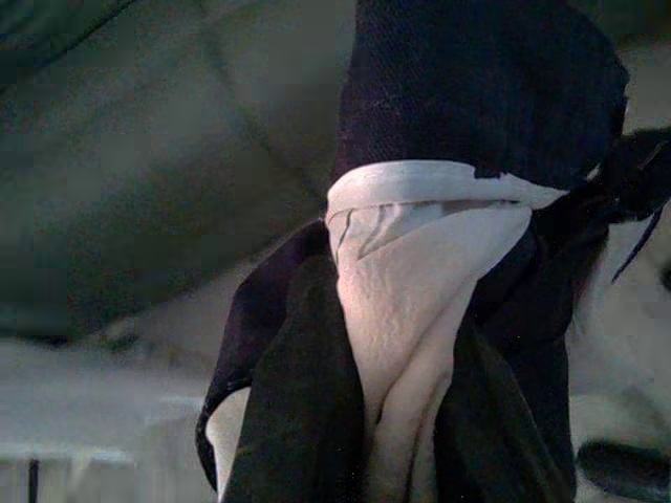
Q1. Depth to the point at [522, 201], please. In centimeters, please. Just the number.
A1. 7.7

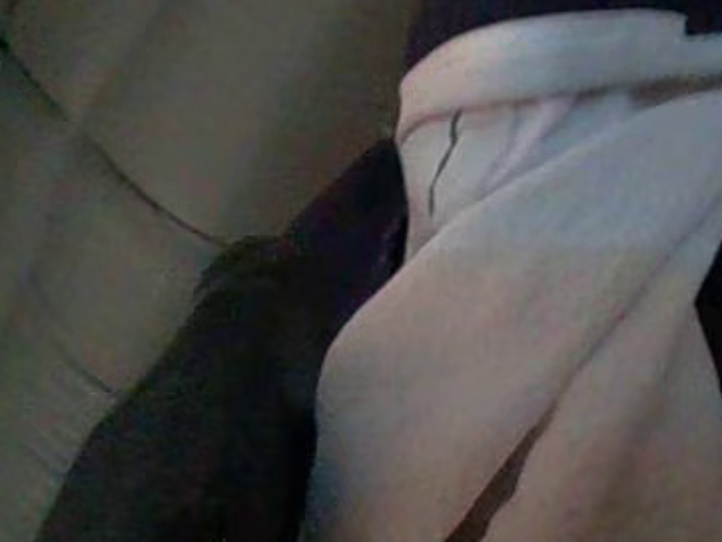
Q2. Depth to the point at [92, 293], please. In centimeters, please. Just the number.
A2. 66.6

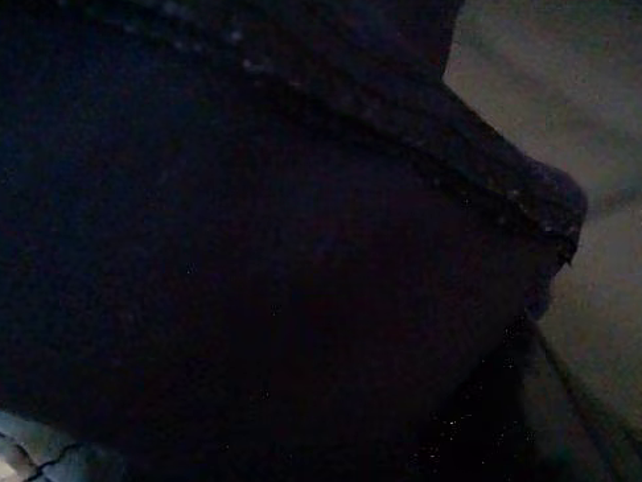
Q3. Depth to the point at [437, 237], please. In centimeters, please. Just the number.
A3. 6.0

